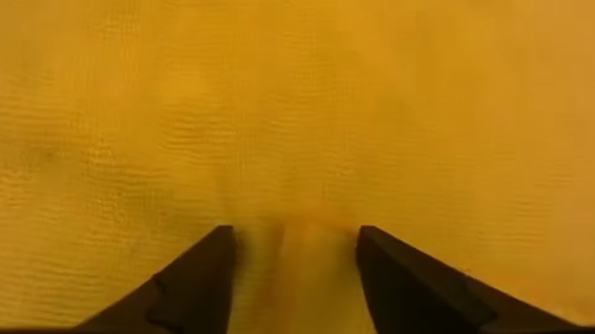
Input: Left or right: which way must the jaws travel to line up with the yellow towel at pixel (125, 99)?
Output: left
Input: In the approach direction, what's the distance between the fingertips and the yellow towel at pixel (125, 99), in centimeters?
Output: 1.4 centimeters
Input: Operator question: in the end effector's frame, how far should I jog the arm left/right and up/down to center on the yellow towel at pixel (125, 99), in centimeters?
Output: left 4.8 centimeters and up 3.8 centimeters
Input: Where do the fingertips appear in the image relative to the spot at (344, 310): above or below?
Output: above
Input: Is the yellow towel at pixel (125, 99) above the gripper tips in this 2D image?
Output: yes
